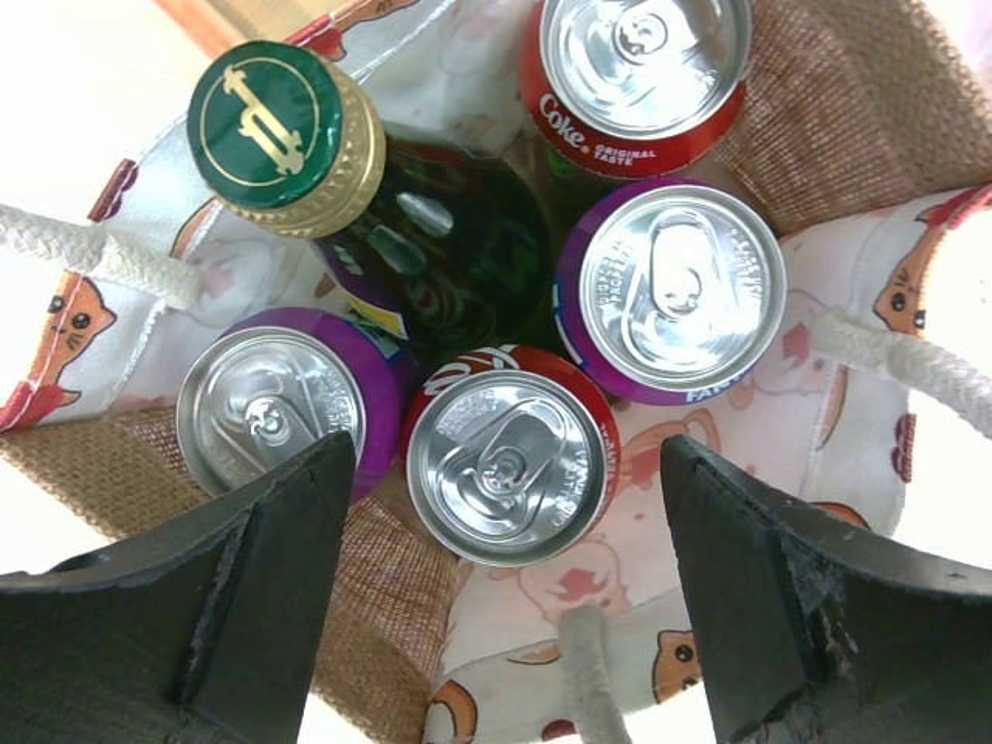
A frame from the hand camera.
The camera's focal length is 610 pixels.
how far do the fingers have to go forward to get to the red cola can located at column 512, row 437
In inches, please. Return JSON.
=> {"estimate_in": 0.3}
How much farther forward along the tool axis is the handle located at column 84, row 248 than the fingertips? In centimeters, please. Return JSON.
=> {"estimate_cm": 2.0}
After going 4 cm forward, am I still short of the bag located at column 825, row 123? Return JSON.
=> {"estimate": true}
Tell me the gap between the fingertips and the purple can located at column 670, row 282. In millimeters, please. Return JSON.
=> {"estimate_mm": 60}
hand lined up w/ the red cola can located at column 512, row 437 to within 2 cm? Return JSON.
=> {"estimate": true}
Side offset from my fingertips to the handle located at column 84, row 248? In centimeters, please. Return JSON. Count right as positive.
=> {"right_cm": -9.0}
